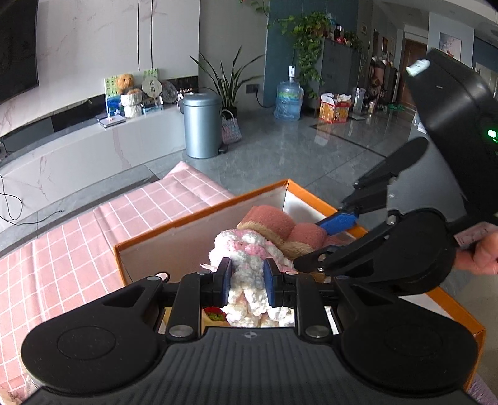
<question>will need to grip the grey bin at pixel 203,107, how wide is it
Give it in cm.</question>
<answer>23.2</answer>
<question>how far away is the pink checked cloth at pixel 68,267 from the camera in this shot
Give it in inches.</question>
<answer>10.7</answer>
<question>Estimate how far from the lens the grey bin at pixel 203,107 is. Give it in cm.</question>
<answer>128.0</answer>
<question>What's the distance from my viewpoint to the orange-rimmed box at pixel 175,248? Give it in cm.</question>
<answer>22.0</answer>
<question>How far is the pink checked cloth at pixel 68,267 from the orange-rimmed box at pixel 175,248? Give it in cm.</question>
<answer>22.4</answer>
